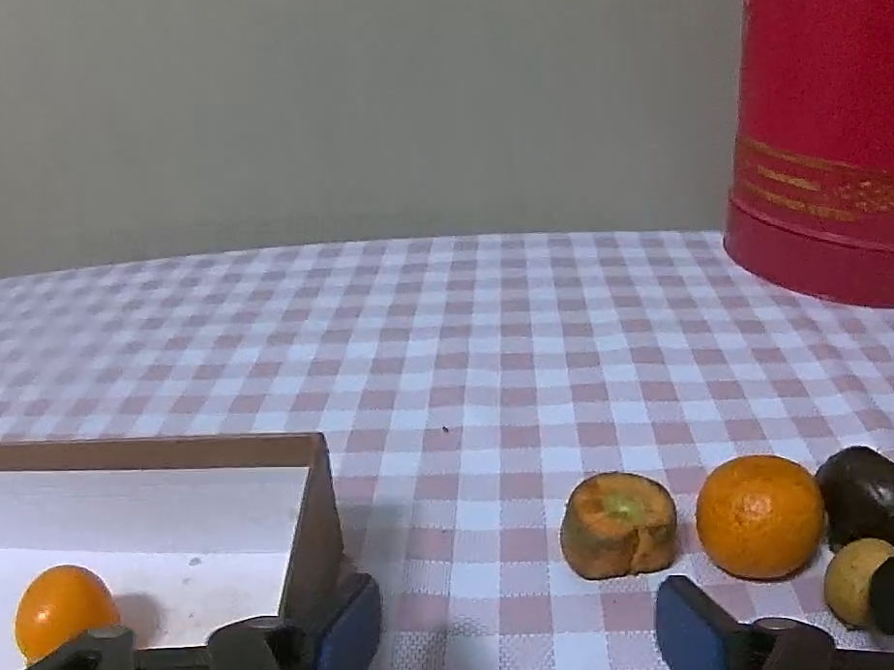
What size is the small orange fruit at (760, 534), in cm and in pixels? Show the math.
Actual size ≈ 3.6 cm
Edges: (760, 455), (760, 579)
Apparent size = 579 - 455 = 124 px
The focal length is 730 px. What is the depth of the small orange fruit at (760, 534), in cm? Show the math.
Distance = focal length * actual size / apparent size = 730 * 3.6 / 124 = 21.2 cm
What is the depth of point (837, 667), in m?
0.089
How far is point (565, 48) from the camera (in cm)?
43.0
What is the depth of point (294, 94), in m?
0.442
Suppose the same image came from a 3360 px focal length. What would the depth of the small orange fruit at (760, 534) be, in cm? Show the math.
Distance = focal length * actual size / apparent size = 3360 * 3.6 / 124 = 97.5 cm
